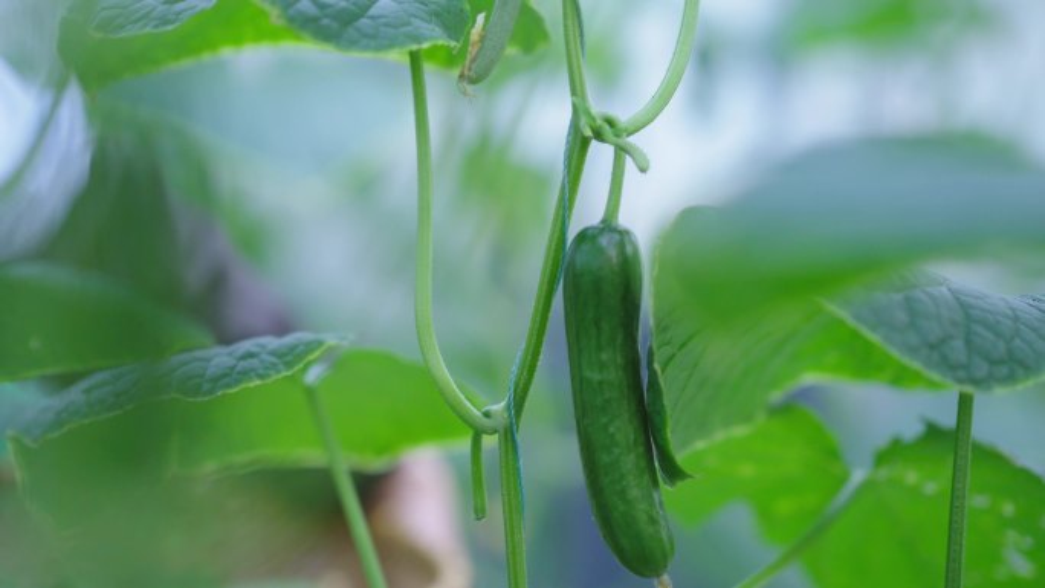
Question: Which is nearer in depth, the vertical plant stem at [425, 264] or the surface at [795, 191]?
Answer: The surface at [795, 191].

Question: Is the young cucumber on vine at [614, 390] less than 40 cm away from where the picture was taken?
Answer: No.

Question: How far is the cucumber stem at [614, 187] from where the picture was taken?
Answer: Approx. 72.8 cm.

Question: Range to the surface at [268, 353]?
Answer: Approx. 77.9 cm.

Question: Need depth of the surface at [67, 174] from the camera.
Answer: Approx. 82.1 cm.

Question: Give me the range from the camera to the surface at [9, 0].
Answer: Approx. 75.3 cm.

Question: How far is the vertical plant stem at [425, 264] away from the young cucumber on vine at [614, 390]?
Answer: Approx. 8.6 cm.

